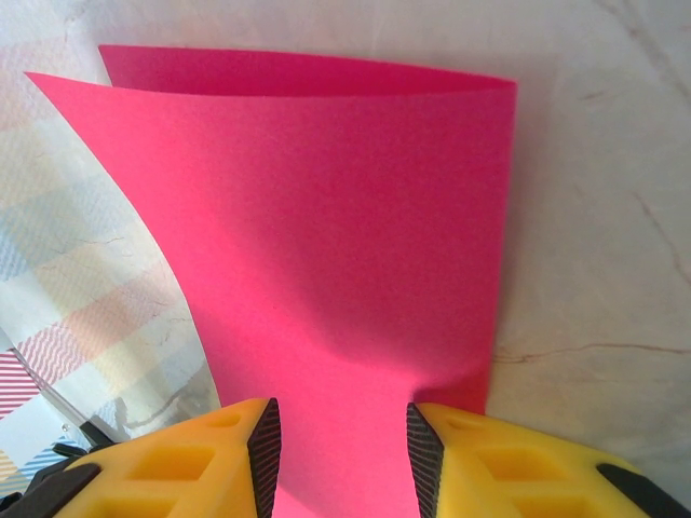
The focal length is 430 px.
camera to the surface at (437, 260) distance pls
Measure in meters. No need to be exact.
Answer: ~0.07 m
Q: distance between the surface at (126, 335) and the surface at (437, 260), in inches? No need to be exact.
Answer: ~7 in
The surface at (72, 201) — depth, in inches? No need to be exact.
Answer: ~6 in
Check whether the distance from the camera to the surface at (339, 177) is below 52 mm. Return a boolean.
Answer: false
